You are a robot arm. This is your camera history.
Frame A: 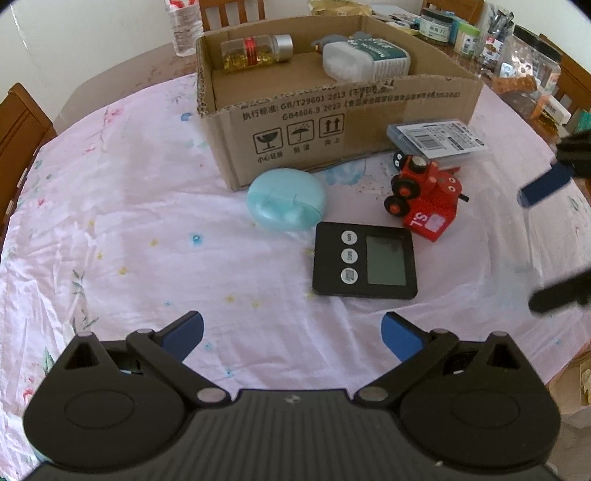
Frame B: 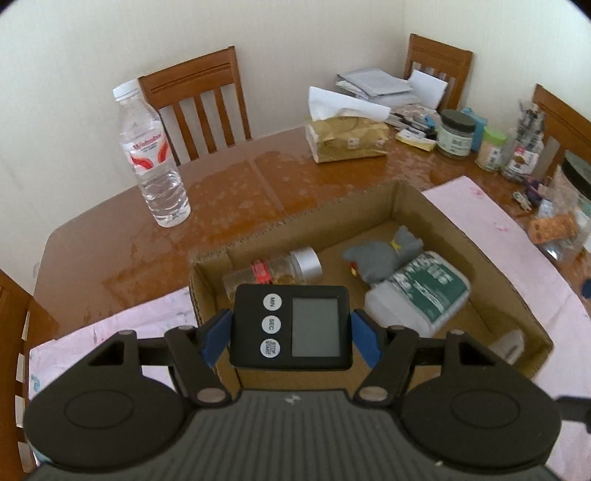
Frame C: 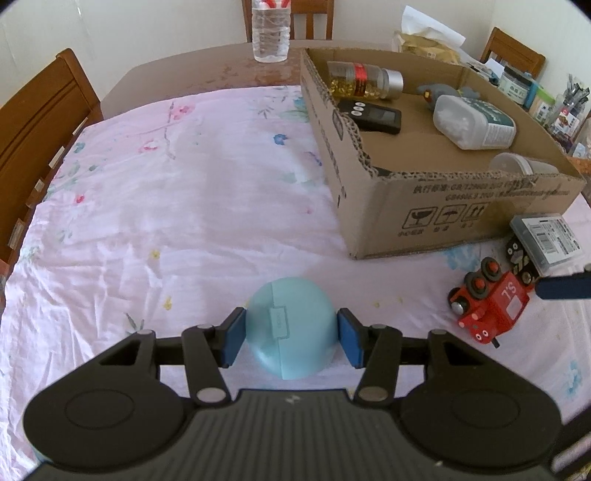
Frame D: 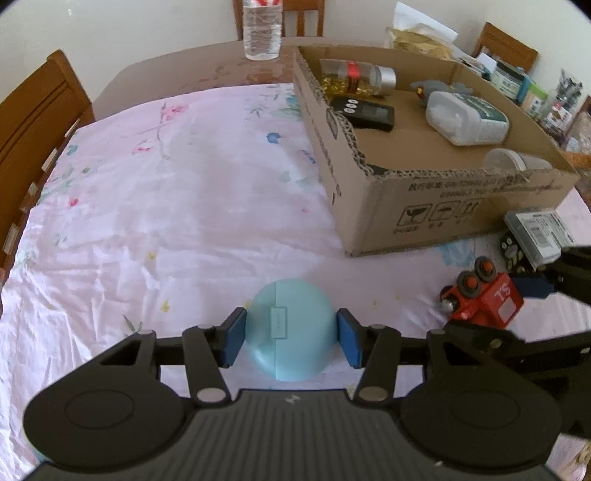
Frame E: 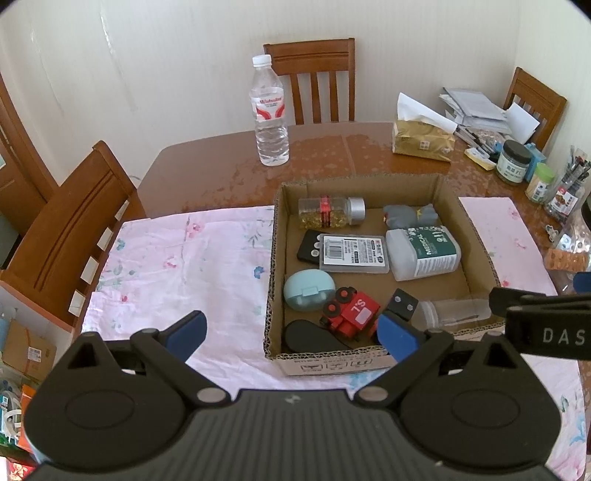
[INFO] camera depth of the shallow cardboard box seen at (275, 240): 316 millimeters
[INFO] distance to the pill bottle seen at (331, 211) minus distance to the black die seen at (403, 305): 106 millimeters
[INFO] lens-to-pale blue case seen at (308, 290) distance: 302 millimeters
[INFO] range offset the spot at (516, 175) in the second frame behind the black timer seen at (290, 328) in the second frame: 229 millimeters
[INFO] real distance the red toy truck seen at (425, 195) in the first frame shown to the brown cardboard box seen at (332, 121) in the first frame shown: 83 millimeters
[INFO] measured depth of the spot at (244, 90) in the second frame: 1003 millimeters
